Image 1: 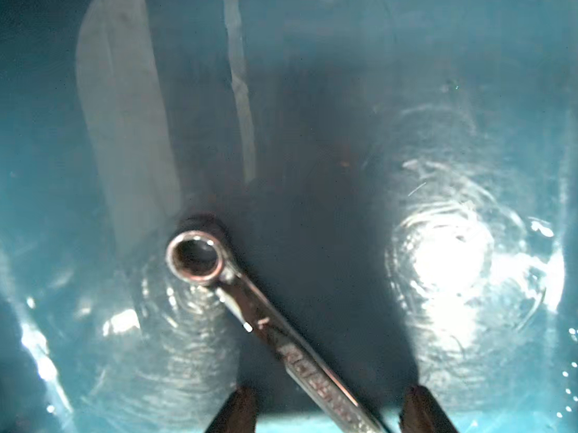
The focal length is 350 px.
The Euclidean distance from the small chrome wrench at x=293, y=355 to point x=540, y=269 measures 6.4 cm.
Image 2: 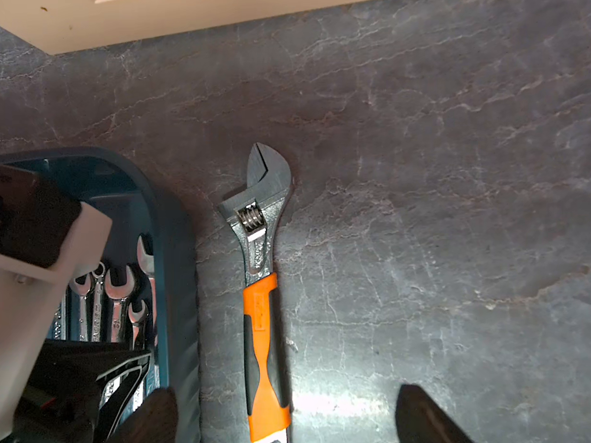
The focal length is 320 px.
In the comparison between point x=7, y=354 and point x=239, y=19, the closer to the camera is point x=7, y=354.
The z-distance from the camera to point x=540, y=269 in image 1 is 8.0 cm.
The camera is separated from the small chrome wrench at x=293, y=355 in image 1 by 9.1 cm.
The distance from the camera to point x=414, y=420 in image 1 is 8.3 cm.
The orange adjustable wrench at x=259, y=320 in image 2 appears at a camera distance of 21.0 cm.
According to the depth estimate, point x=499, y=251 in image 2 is 20.6 cm from the camera.
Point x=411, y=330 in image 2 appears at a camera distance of 21.0 cm.
